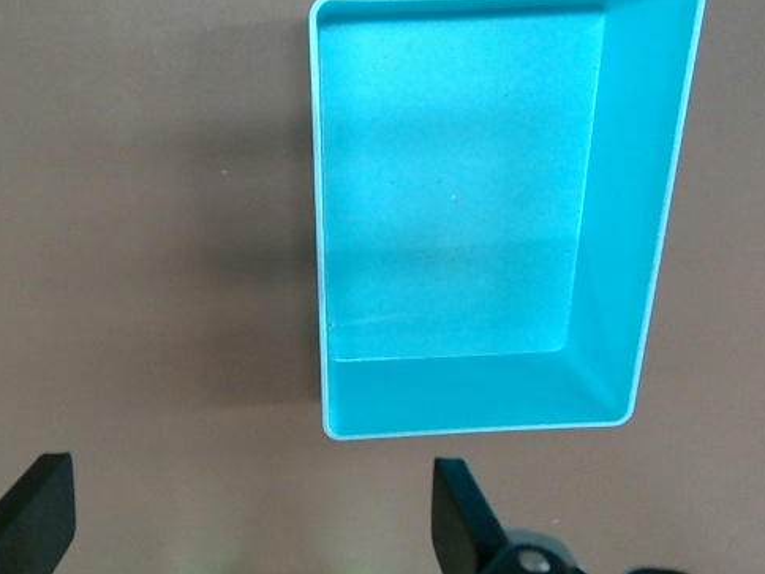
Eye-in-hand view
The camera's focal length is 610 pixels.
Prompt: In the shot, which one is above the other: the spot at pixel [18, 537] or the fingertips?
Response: the fingertips

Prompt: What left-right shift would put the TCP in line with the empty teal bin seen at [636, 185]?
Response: right by 0.258 m

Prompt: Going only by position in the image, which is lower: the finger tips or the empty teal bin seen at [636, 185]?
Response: the finger tips

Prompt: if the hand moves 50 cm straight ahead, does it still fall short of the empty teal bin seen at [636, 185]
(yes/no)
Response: no

